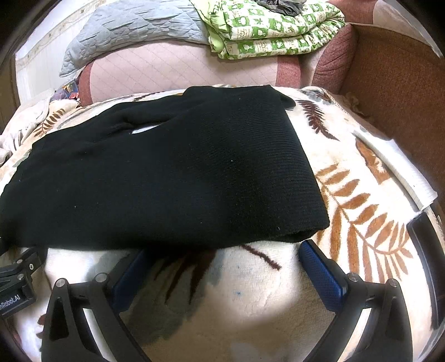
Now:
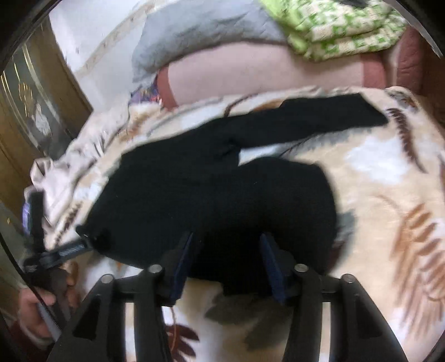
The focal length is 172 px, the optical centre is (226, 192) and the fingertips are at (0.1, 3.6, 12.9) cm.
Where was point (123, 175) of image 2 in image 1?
[29, 162]
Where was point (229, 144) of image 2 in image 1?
[122, 122]
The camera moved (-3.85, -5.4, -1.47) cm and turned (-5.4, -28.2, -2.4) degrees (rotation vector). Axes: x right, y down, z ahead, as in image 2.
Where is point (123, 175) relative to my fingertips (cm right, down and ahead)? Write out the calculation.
In image 1: (29, 162)
Lens distortion: too large to triangulate
Estimated depth ≈ 29.2 cm
Right of the camera ≈ -20.1 cm
Down from the camera ≈ -3.2 cm
From the fingertips = (right, down, depth) - fingertips = (-20.1, -3.2, 29.2) - (0.1, 3.6, 12.9) = (-20.2, -6.8, 16.3) cm
Is that point where the fingertips would close? no
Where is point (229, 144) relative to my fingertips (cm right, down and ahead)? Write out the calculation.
In image 1: (122, 122)
Lens distortion: too large to triangulate
Estimated depth ≈ 24.8 cm
Right of the camera ≈ 0.3 cm
Down from the camera ≈ -7.0 cm
From the fingertips = (right, down, depth) - fingertips = (0.3, -7.0, 24.8) - (0.1, 3.6, 12.9) = (0.2, -10.6, 11.9) cm
Is that point where the fingertips would close? no
